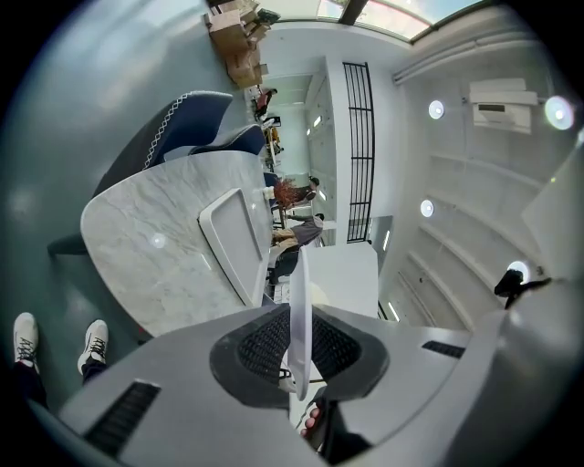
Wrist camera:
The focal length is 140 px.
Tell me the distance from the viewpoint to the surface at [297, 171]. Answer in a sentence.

From the lens, the surface at [297, 171] is about 624 centimetres away.

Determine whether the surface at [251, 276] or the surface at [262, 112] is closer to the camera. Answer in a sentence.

From the camera's viewpoint, the closer of the surface at [251, 276] and the surface at [262, 112] is the surface at [251, 276].

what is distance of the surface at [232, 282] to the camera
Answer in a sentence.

The camera depth at the surface at [232, 282] is 37 centimetres.

